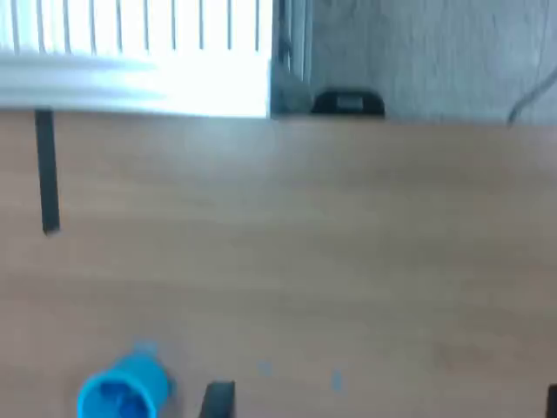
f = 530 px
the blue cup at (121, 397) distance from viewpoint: 70.7 cm
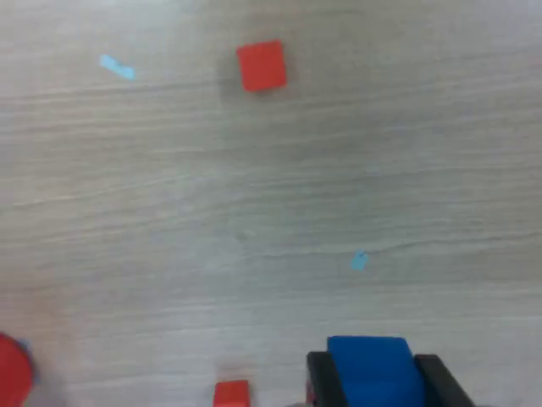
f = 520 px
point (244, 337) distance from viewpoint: 40.3 cm
